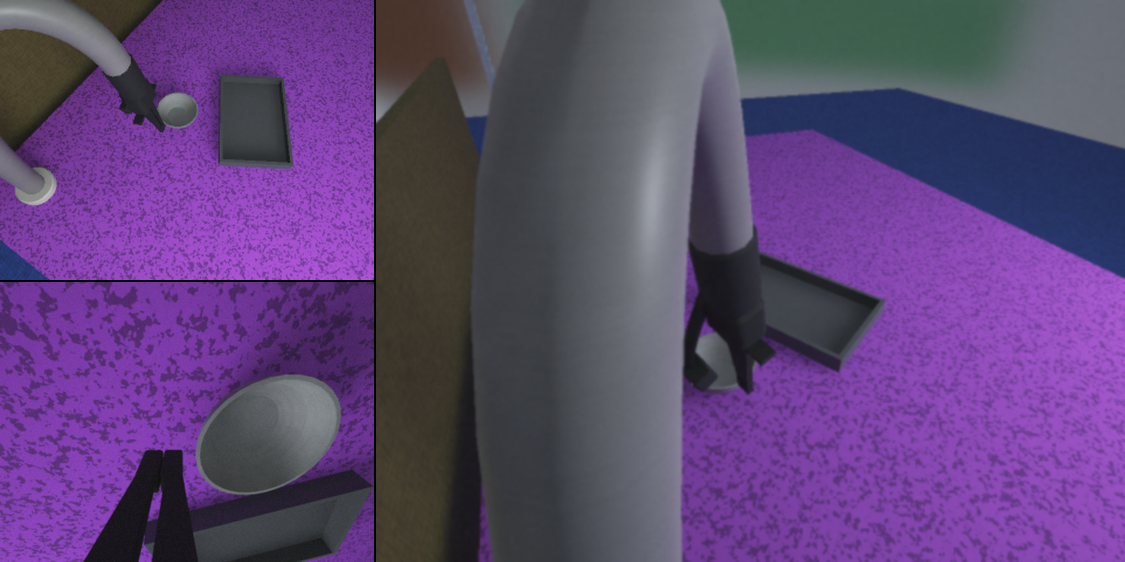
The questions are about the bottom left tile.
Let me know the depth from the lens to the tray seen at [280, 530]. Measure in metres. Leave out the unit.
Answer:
0.267
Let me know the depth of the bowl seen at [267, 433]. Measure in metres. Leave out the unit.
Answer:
0.162
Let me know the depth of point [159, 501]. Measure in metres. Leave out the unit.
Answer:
0.199
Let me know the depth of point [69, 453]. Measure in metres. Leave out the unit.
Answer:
0.150
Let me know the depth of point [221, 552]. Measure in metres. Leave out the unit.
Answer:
0.280
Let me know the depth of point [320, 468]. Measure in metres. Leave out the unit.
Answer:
0.206
